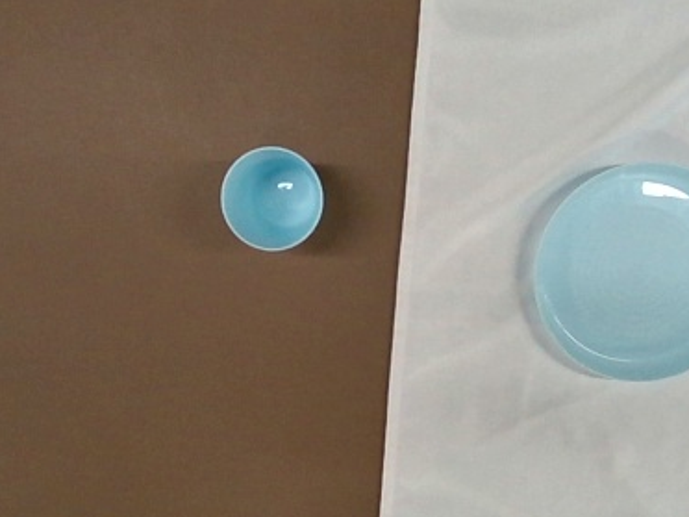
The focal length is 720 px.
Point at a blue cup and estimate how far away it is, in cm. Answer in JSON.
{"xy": [273, 201], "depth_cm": 61.1}
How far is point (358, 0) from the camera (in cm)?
58.7
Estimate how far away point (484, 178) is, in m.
0.61
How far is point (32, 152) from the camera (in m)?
0.61
